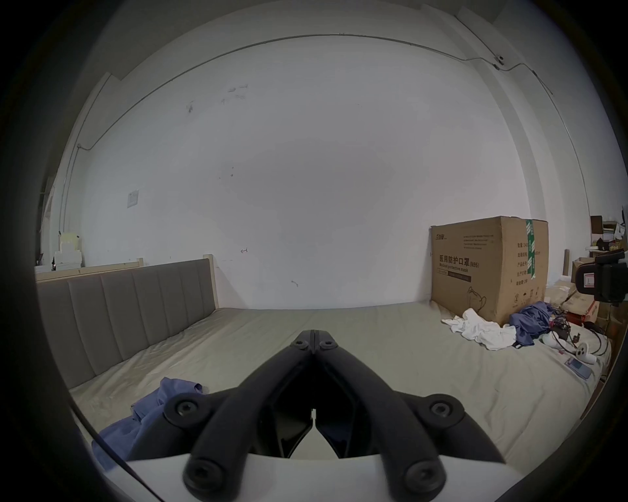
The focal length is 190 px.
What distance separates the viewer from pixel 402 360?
0.516 meters

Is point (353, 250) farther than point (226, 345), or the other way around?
point (353, 250)

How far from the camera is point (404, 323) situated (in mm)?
806

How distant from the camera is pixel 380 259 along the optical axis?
1.130 metres

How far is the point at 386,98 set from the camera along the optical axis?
41.54 inches

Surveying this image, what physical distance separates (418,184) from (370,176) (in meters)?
0.343

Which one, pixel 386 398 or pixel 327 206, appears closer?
pixel 386 398

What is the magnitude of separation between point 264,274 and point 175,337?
677mm

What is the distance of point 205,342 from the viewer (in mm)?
676

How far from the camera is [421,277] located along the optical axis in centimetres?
111.4

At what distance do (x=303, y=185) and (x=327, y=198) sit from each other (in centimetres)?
18.1

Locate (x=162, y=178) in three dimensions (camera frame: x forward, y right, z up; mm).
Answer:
(1230, -1382, 667)

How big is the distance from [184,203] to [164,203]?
0.903 ft

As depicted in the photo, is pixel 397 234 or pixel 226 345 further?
pixel 397 234

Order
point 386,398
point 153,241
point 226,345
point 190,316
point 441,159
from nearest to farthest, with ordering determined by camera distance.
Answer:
point 386,398, point 226,345, point 190,316, point 441,159, point 153,241

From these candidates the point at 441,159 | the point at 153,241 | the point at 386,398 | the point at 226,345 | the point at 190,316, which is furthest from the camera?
the point at 153,241

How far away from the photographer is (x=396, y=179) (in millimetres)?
1094

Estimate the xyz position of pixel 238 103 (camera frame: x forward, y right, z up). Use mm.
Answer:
(1151, -638, 1250)

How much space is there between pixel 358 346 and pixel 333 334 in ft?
0.493

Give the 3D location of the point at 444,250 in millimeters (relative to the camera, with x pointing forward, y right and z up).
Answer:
(940, 784, 9)

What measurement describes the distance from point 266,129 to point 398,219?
1.133 m

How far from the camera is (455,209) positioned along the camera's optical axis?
1.061m

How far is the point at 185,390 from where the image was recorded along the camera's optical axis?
33.6 cm
